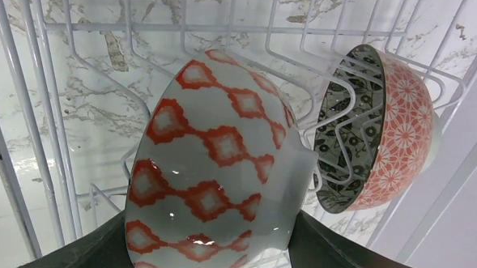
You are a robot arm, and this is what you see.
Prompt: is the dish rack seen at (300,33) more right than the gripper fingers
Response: yes

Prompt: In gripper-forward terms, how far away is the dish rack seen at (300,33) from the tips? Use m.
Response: 0.158 meters

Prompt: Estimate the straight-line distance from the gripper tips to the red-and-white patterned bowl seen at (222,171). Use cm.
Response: 4.2 centimeters

